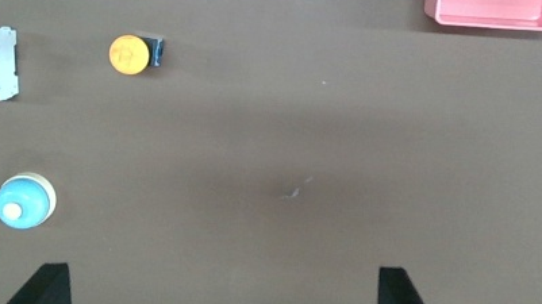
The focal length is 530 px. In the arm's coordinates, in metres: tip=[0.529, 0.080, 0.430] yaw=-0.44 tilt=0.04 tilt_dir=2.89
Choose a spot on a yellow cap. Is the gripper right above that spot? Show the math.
Yellow cap: pixel (130, 53)
Spot straight below the gripper: (265, 95)
Offset right in the picture ~ -0.129 m
Offset up in the picture ~ 0.054 m
Picture right, in the arm's axes = (cos(yaw), sin(yaw)) = (cos(-0.44), sin(-0.44)) = (0.905, -0.426)
Picture up, in the arm's axes = (-sin(yaw), cos(yaw)) = (0.426, 0.905)
Move = offset right * picture right + offset up * picture up = -0.129 * (0.905, -0.426) + 0.054 * (0.426, 0.905) = (-0.094, 0.104) m
Target = tip + move = (0.529, 0.080) + (-0.094, 0.104) = (0.435, 0.184) m
Length of the move = sqrt((-0.094)**2 + 0.104**2) = 0.140 m
Lined up (within 0.02 m)? 0.140 >= 0.02, so no
